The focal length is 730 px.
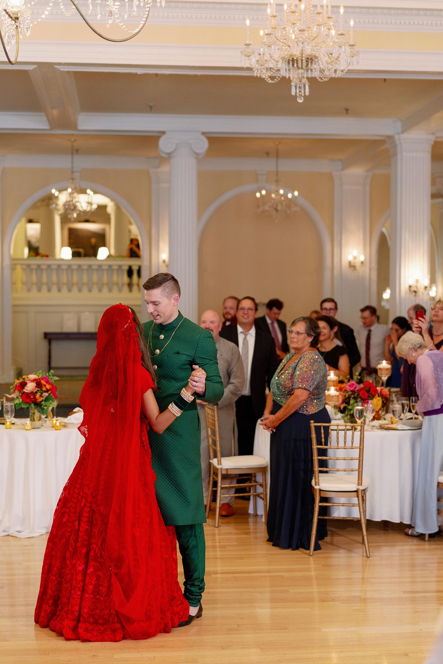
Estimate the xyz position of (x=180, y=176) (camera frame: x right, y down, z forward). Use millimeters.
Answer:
(-554, -2097, 9766)

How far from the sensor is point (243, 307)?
7117 millimetres

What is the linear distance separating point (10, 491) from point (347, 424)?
272 cm

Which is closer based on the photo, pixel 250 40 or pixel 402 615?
pixel 402 615

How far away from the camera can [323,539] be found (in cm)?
572

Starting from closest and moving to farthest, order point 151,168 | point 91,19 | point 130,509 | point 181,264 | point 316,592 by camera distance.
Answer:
point 130,509, point 316,592, point 91,19, point 181,264, point 151,168

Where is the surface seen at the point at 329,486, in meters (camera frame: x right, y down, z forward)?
(0.79, 1.13, 5.30)

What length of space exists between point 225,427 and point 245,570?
1768 millimetres

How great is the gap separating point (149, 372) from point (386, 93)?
20.9ft

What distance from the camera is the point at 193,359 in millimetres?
3854

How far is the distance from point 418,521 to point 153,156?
357 inches

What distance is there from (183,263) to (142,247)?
3684mm

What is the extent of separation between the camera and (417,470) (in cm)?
589

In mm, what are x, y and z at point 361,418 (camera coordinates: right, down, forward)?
(1118, 688, 5777)

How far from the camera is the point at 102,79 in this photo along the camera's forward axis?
8312 millimetres

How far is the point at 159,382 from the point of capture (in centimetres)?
388

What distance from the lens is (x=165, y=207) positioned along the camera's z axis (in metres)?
13.0

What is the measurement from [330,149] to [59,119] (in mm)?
4951

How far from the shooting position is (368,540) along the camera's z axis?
5723 mm

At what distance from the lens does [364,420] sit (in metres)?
5.66

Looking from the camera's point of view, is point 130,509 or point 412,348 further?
point 412,348

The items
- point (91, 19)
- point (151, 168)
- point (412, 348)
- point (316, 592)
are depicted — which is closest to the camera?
point (316, 592)

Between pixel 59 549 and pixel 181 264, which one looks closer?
pixel 59 549
